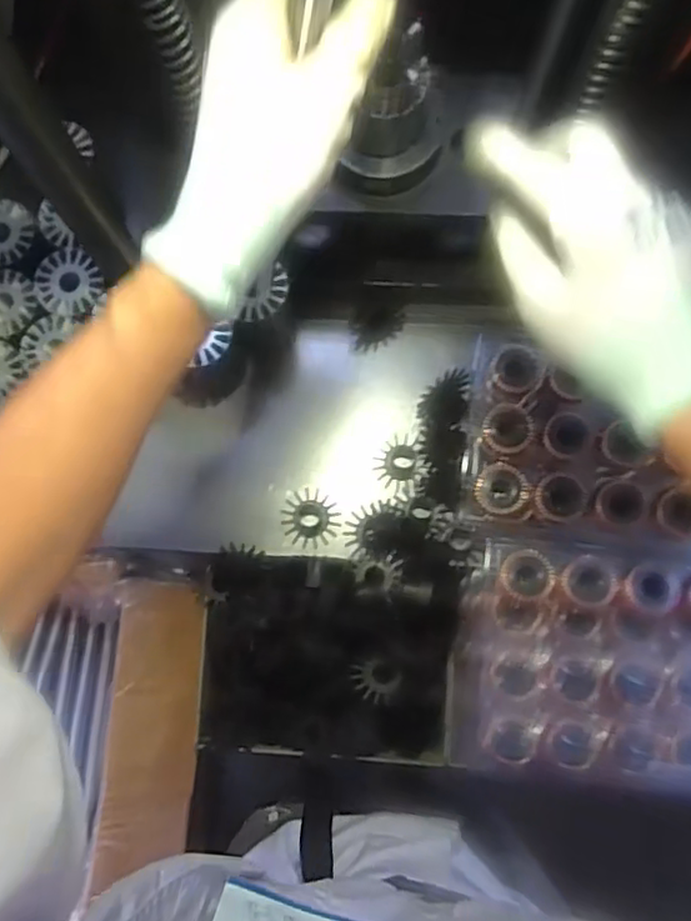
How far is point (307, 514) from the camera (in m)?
0.57
